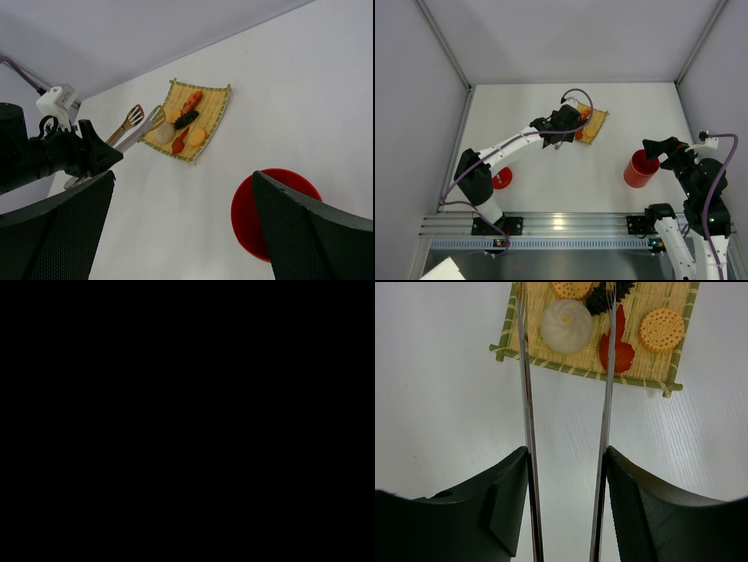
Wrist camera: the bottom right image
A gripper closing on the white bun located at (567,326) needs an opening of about 0.058 meters.
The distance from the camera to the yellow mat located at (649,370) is 0.263 meters.
